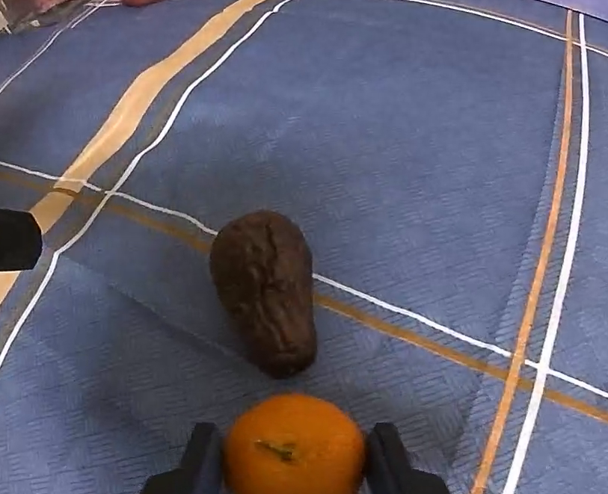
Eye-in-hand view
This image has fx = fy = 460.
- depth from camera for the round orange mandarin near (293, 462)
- 10.1 cm
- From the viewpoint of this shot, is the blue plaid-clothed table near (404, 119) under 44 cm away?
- yep
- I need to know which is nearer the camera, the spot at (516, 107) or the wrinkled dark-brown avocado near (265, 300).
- the wrinkled dark-brown avocado near (265, 300)
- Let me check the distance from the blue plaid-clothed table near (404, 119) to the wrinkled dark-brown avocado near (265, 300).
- 11.9 cm
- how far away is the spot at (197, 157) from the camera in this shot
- 21.4 cm
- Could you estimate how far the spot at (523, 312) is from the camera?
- 14.6 cm
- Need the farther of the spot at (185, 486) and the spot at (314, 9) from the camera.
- the spot at (314, 9)
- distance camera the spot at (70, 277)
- 18.4 cm
